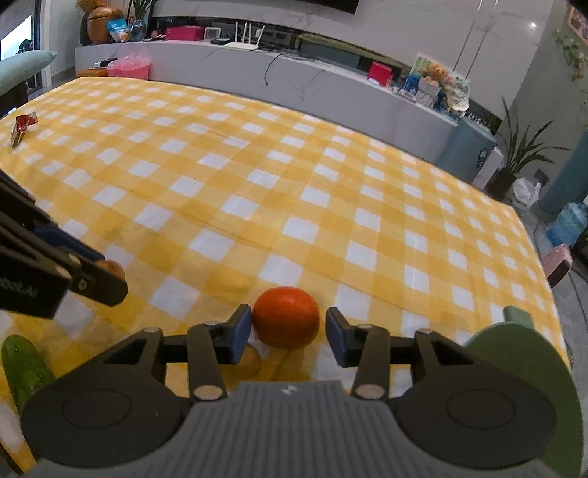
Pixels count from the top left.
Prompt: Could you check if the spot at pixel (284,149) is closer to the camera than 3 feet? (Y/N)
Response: Y

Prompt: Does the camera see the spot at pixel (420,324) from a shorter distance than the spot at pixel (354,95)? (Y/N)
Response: Y

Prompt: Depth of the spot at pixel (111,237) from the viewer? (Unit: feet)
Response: 0.7 feet

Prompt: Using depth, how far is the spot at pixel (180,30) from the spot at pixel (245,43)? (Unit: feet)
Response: 1.8 feet

